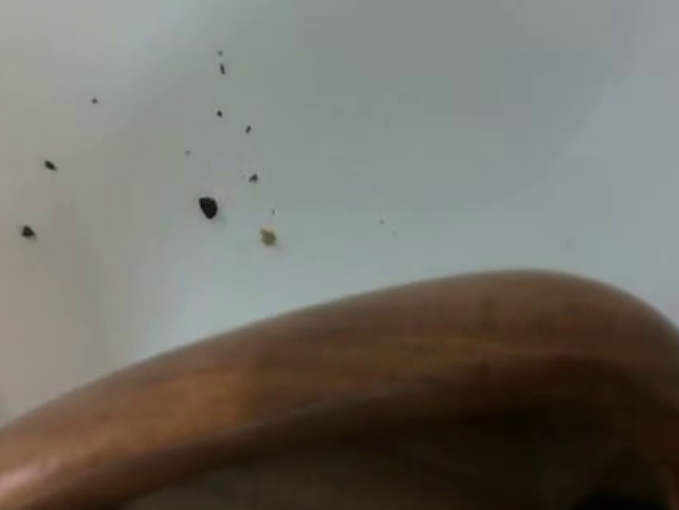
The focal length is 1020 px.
Query: What depth would a depth sensor at the camera report for the spot at (209, 106) (cm)? Tell me briefly.
Result: It's about 27.7 centimetres away.
Query: What's the depth of the spot at (77, 306) in this frame (cm)? Tell me briefly.
Result: The camera is 27.7 centimetres from the spot at (77, 306).
Query: Where along the depth axis is the spot at (542, 234), counting from the camera (cm)? Tell me briefly.
Result: Maybe 28.1 centimetres.
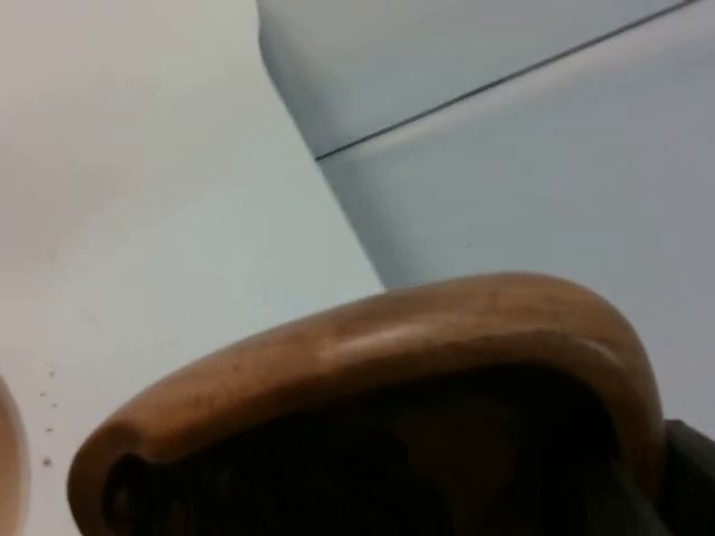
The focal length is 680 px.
Query: What depth would a depth sensor at the camera report for the spot at (268, 42) (cm)? Tell me briefly.
Result: It's about 54.3 centimetres away.
Query: What's the depth of the spot at (499, 187) in this frame (cm)? Tell me briefly.
Result: The camera is 51.4 centimetres from the spot at (499, 187).
Query: Where along the depth axis is the spot at (516, 199), counting from the camera (cm)? Tell me briefly.
Result: Maybe 51.3 centimetres.
